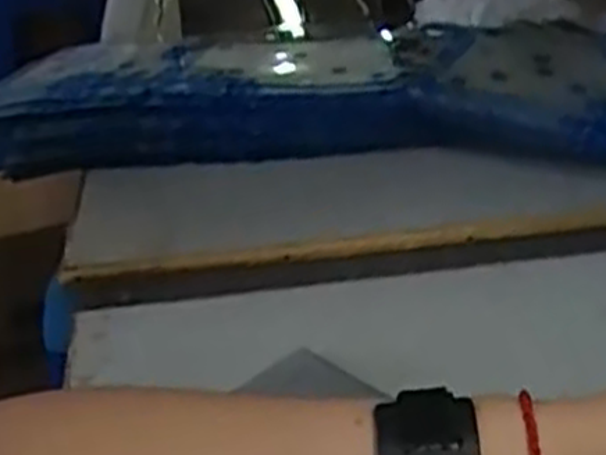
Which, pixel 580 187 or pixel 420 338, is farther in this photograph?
pixel 580 187

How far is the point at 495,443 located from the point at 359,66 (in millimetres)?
404

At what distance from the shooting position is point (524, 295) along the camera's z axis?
0.56m

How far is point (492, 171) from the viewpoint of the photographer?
2.141ft

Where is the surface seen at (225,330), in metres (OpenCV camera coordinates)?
(-0.043, 0.057, 0.554)

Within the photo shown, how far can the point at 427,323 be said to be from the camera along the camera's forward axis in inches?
22.21

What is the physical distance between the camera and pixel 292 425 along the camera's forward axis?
35.8 cm

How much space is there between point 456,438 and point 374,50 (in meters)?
0.44

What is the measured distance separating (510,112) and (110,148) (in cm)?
26.6

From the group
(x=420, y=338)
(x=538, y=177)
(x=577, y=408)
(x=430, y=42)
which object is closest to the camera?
(x=577, y=408)

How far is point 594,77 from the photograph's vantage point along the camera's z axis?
688 mm

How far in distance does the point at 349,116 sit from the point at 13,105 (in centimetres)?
22.6

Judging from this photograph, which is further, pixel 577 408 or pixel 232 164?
pixel 232 164

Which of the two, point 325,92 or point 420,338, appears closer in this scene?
point 420,338

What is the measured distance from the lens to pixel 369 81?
2.275ft

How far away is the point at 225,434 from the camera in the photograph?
0.36 meters

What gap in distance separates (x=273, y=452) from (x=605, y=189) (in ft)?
1.27

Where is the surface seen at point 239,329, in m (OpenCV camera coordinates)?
(-0.035, 0.056, 0.555)

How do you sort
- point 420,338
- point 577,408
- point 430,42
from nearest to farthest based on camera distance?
point 577,408, point 420,338, point 430,42

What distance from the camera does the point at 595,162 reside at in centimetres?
65.2

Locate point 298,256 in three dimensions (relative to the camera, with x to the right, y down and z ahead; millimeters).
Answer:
(-3, 18, 599)

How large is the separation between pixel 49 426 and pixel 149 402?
37 mm

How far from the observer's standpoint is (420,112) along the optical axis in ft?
2.21
